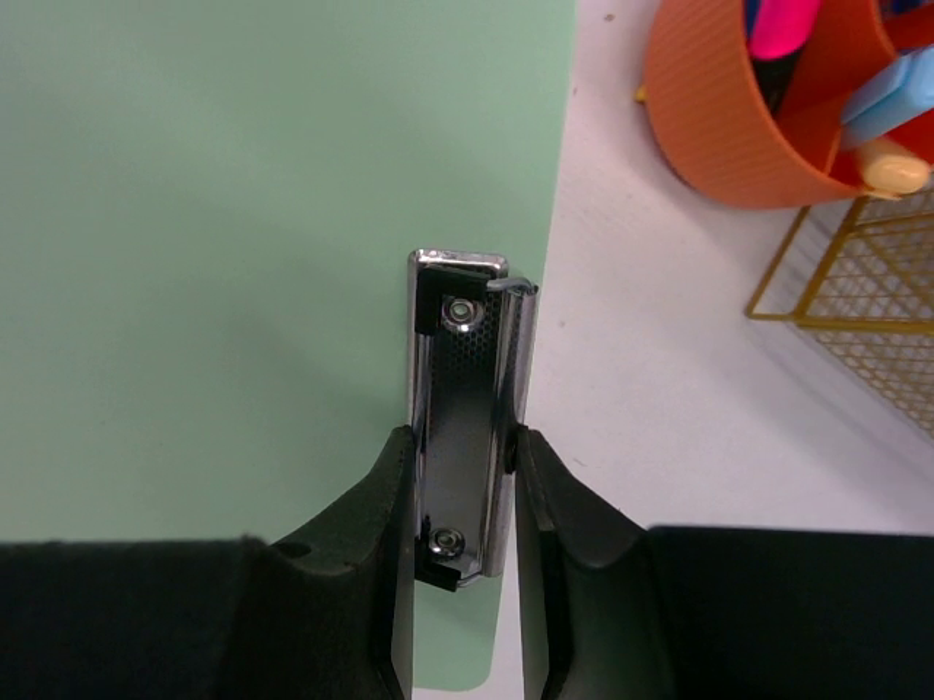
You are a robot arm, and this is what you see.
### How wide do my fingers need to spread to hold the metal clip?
~3 cm

